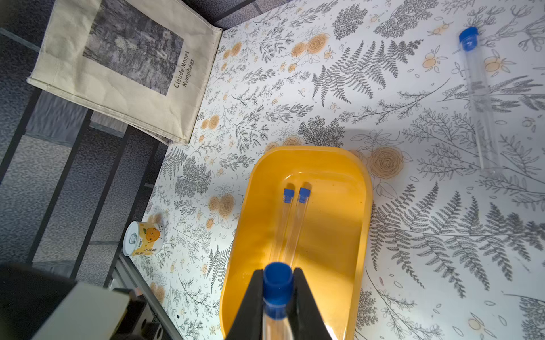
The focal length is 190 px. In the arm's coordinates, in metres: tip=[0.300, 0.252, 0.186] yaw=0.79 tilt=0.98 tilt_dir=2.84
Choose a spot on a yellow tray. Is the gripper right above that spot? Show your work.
Yellow tray: at (330, 253)
Spot straight below the gripper: (358, 263)
Offset right in the image ≈ -0.033 m
Offset up in the image ≈ 0.011 m
Image right, in the arm's axes = (cos(yaw), sin(yaw)) = (cos(0.79), sin(0.79)) = (0.704, 0.710)
Image up, in the arm's axes = (-sin(yaw), cos(yaw)) = (-0.710, 0.704)
Move = offset right · image right + offset up · image up = -0.033 · (0.704, 0.710) + 0.011 · (-0.710, 0.704) = (-0.031, -0.016) m
Target = tip + move = (0.300, 0.252) + (-0.031, -0.016) = (0.269, 0.236) m
Distance to move = √((-0.031)² + (-0.016)²) = 0.035 m
Lined up (within 0.02 m)? 0.035 ≥ 0.02, so no
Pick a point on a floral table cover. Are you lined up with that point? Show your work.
Floral table cover: at (341, 73)
Spot straight below the gripper: (358, 263)
Offset right in the image ≈ 0.013 m, after correcting for the viewing angle (in raw pixels, the point is left of the landing spot)
Offset up in the image ≈ 0.264 m
Image right, in the arm's axes = (cos(yaw), sin(yaw)) = (cos(0.79), sin(0.79)) = (0.704, 0.710)
Image up, in the arm's axes = (-sin(yaw), cos(yaw)) = (-0.710, 0.704)
Move = offset right · image right + offset up · image up = 0.013 · (0.704, 0.710) + 0.264 · (-0.710, 0.704) = (-0.178, 0.195) m
Target = tip + move = (0.300, 0.252) + (-0.178, 0.195) = (0.122, 0.447) m
Distance to move = √((-0.178)² + 0.195²) = 0.264 m
Lined up (within 0.02 m)? 0.264 ≥ 0.02, so no
